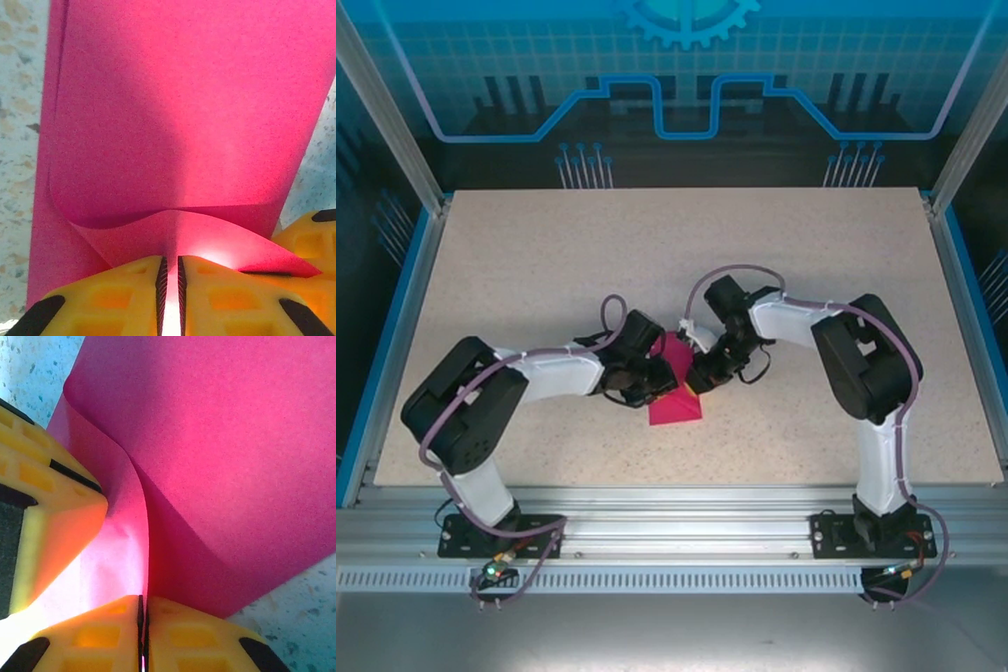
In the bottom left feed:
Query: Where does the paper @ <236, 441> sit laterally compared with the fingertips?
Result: Right 2.3 cm.
